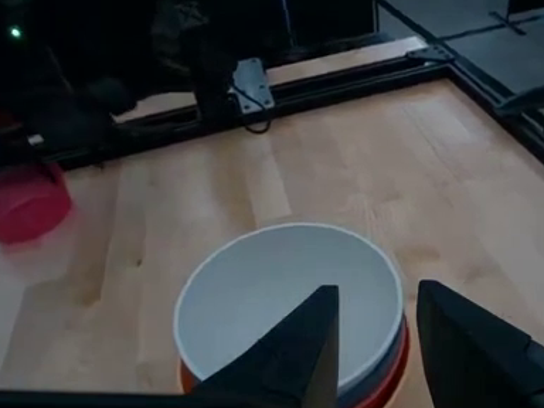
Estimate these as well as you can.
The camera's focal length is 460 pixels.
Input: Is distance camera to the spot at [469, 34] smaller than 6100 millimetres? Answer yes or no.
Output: yes
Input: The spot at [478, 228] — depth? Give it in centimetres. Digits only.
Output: 45.8
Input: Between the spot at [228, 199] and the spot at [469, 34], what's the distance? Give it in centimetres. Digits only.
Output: 304.7
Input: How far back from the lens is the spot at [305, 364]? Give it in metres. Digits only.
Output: 0.066
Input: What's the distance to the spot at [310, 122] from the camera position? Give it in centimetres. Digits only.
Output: 69.1
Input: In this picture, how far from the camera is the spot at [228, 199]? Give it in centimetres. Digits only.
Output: 58.6
